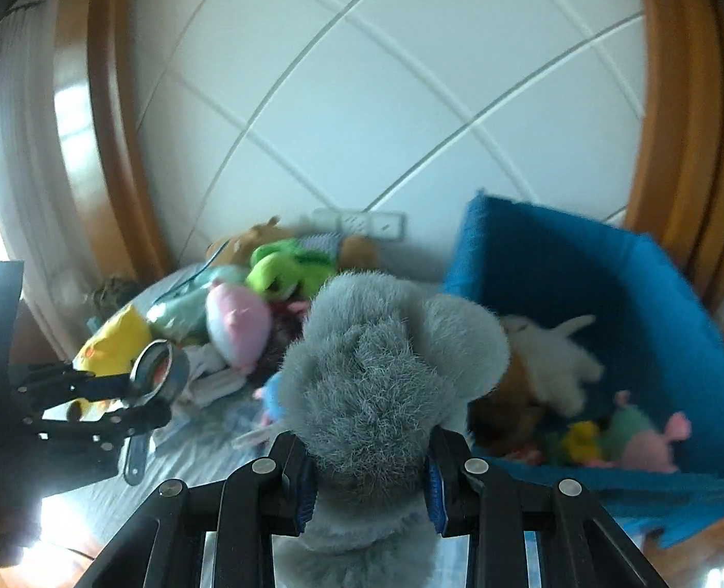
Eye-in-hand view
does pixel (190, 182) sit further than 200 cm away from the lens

no

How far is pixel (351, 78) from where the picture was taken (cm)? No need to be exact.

Maybe 64 cm.

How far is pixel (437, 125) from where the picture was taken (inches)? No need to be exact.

Depth: 26 in.

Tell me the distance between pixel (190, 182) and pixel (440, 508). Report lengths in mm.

I'd say 1114 mm.

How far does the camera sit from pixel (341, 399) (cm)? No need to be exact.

Close to 9 cm.

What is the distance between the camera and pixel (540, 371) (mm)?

It's about 465 mm away.

